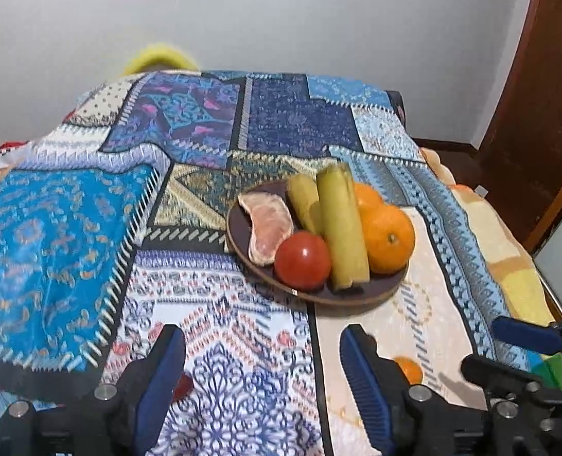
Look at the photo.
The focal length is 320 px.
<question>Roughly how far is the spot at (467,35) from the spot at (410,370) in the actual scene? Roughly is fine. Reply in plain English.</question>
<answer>The spot at (467,35) and the spot at (410,370) are 199 centimeters apart.</answer>
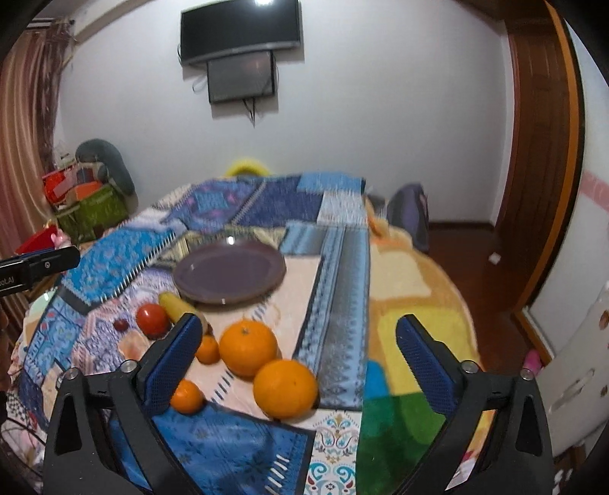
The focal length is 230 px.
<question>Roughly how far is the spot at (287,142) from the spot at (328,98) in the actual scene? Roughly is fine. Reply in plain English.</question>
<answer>The spot at (287,142) and the spot at (328,98) are 38 centimeters apart.</answer>
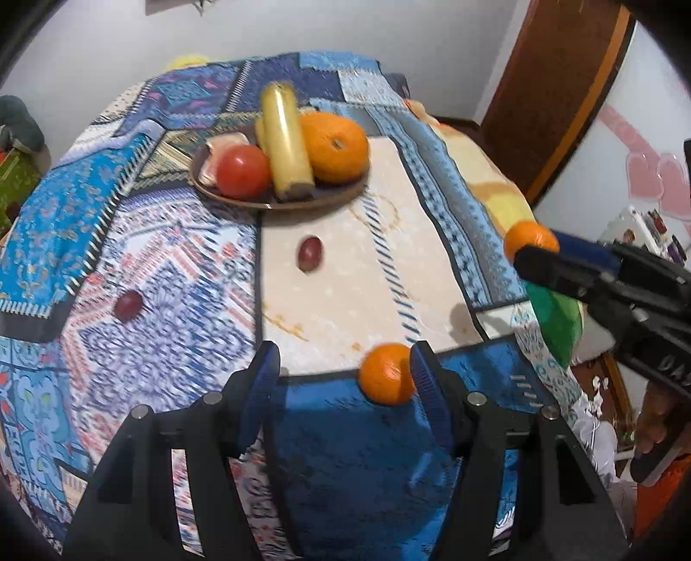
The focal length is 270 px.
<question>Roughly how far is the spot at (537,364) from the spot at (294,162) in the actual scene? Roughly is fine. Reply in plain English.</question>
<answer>The spot at (537,364) and the spot at (294,162) are 27 centimeters apart.</answer>
